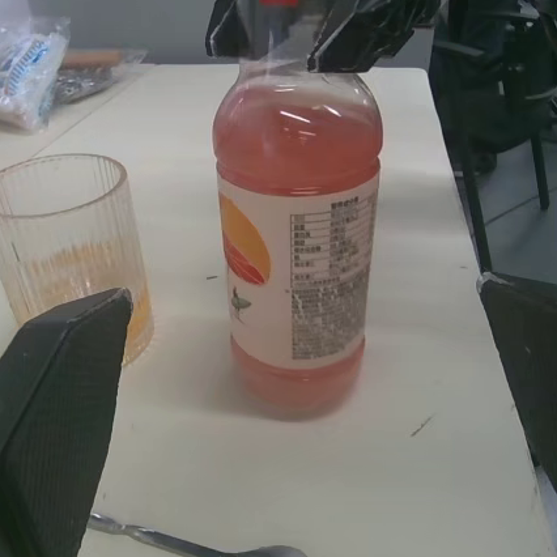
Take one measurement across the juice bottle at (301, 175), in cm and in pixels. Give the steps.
Physical span ≈ 5.9 cm
Opposite edges: (219, 175), (378, 175)
Span in the image = 378 − 219 = 159 px
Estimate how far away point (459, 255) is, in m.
0.33
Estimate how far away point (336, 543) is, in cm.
18.4
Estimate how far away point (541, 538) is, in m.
0.18
